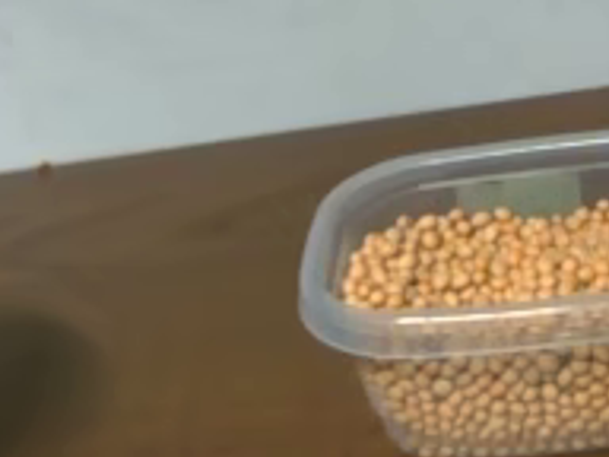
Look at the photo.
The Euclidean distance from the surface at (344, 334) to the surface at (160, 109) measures 34 cm.
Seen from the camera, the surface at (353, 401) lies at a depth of 40 cm.
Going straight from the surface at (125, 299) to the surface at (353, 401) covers 15 cm.
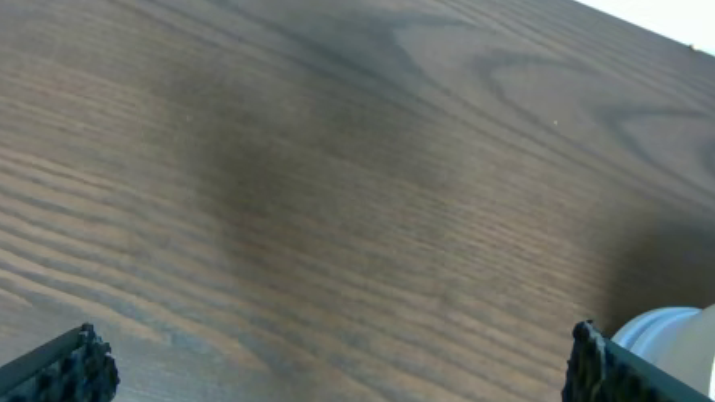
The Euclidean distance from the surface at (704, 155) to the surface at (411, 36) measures 26 cm.
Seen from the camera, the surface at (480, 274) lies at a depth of 35 cm.
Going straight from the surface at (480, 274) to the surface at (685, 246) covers 17 cm.
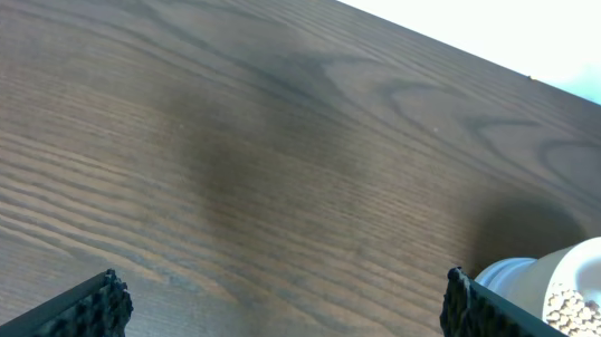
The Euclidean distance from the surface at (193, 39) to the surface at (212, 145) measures 12 cm.
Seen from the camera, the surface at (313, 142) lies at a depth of 36 cm.
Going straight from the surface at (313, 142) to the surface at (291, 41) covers 12 cm.
